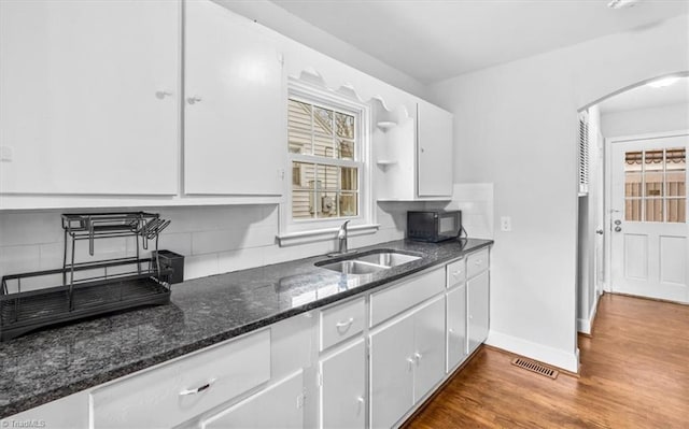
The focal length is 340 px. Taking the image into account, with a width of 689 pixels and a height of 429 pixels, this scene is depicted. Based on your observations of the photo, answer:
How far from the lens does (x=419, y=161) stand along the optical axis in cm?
263

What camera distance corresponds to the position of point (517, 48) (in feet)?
8.46

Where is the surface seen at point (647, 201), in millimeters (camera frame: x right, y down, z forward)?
(3838, -164, 4246)

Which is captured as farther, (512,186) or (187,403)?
(512,186)

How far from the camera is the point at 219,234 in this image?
1.71 m

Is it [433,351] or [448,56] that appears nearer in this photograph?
[433,351]

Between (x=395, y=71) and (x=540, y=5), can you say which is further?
(x=395, y=71)

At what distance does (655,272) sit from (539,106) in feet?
10.6

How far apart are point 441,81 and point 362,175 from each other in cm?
137

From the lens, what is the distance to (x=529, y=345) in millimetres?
2773

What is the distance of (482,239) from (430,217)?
1.98 feet

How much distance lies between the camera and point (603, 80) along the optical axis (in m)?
2.42

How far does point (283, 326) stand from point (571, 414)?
6.51 feet

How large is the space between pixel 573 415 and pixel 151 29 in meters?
2.92

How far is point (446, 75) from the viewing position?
312cm

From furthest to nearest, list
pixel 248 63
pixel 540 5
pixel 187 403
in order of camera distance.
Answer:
pixel 540 5 → pixel 248 63 → pixel 187 403

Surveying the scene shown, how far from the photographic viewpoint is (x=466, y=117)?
3.08m

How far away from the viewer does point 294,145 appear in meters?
2.23

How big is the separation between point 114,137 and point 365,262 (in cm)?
162

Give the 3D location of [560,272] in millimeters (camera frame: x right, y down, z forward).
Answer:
(1695, 457, 2633)

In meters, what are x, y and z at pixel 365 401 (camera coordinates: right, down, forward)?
(0.10, 0.89, 1.60)

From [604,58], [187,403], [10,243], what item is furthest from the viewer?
[604,58]

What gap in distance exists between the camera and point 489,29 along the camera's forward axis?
2279 mm
